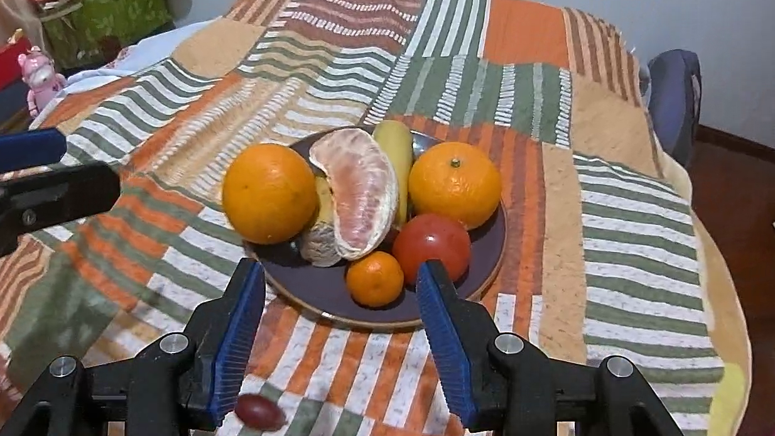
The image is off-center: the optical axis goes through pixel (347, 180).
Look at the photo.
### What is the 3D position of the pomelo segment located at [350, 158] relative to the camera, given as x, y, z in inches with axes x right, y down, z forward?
(0.3, -0.5, 10.1)

